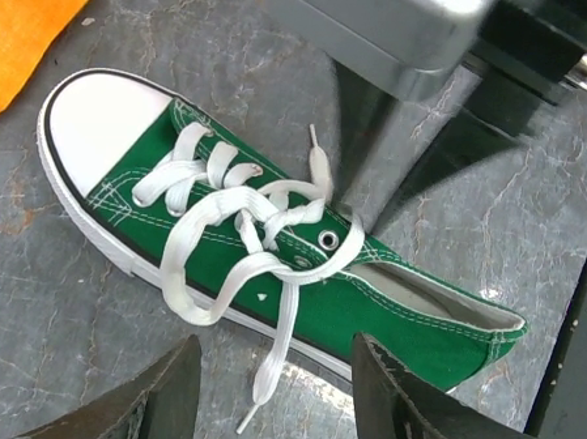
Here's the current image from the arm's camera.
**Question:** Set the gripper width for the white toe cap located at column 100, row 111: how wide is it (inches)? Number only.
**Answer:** 2.2

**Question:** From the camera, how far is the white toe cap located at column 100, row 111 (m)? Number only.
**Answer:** 0.252

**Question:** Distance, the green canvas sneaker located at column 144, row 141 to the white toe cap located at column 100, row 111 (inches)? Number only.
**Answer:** 1.1

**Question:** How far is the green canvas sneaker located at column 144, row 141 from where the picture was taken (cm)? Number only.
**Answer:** 24.9

